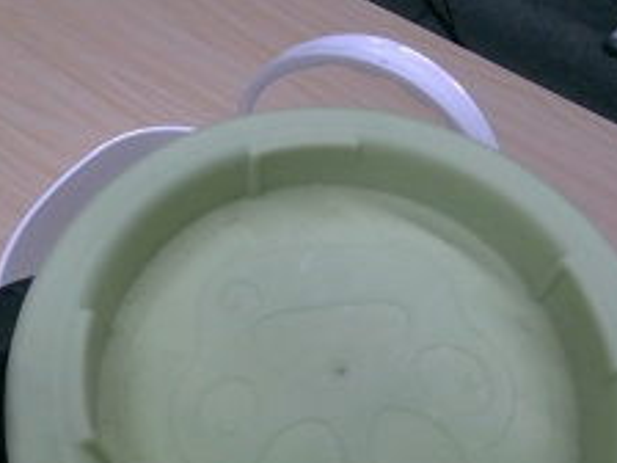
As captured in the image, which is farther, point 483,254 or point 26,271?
point 26,271

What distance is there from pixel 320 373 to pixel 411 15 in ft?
5.31

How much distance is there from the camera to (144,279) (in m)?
0.08

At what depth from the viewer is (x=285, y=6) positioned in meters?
0.43

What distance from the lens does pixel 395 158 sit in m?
0.08

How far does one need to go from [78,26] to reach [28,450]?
15.27 inches

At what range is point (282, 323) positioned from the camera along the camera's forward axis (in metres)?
0.07

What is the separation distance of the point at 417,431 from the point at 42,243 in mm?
148

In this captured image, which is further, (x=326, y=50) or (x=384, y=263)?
(x=326, y=50)

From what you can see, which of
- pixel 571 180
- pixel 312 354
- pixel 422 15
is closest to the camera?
pixel 312 354

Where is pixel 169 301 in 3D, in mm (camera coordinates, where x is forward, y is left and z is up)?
(74, 18, -9)

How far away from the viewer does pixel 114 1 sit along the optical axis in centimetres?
41.0

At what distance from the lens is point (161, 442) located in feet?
0.22

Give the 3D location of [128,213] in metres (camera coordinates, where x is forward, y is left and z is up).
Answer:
(0.073, 0.022, 0.002)

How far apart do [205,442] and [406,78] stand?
10.4 cm

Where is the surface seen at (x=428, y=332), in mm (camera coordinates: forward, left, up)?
(75, -15, -13)

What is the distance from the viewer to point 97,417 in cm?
6.4

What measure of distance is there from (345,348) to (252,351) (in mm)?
11

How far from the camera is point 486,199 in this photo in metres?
0.08

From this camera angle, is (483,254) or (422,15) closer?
(483,254)

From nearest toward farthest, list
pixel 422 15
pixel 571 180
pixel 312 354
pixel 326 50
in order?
pixel 312 354, pixel 326 50, pixel 571 180, pixel 422 15

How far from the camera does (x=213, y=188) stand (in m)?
0.08

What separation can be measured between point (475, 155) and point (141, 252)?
4.6 centimetres
